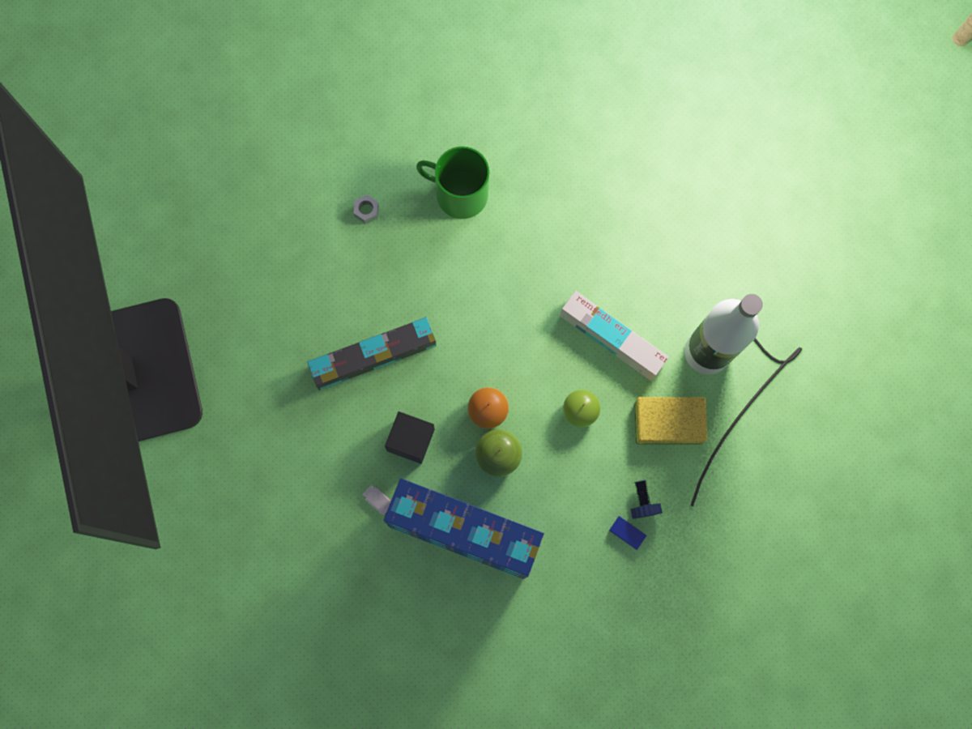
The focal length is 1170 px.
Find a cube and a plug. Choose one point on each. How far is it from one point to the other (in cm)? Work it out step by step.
Cube: at (410, 437), depth ≈ 180.4 cm
Plug: at (377, 499), depth ≈ 183.3 cm
Gap across the image ≈ 11.2 cm
Depth gap = 183.3 − 180.4 = 2.9 cm
Distance = √(gap across the image² + depth gap²) = √(11.2² + 2.9²) = 11.6 cm
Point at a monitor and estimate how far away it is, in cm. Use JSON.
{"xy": [90, 343], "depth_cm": 160.2}
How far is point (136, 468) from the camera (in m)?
1.677
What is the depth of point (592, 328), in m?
1.859
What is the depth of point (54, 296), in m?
1.487
